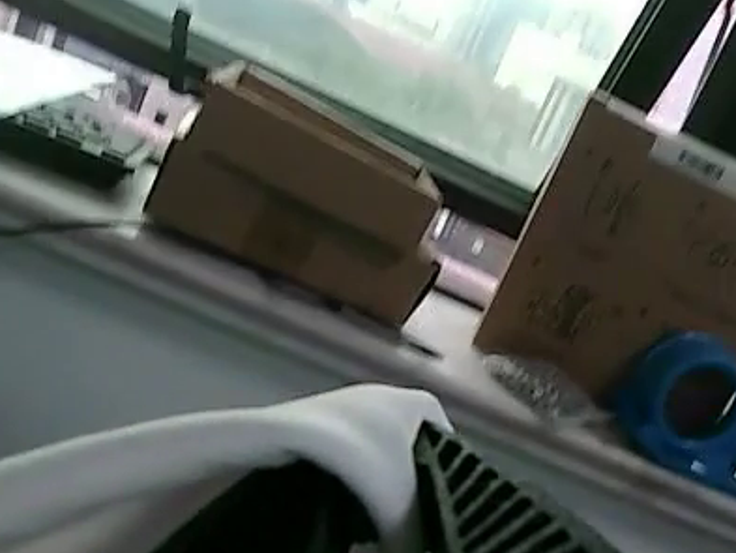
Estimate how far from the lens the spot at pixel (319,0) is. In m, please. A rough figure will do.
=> It's 0.97 metres away.
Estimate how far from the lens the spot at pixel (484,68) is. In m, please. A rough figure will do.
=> It's 0.97 metres away.
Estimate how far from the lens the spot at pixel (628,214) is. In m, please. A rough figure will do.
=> It's 0.60 metres away.
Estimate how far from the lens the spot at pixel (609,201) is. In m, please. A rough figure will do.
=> It's 0.60 metres away.
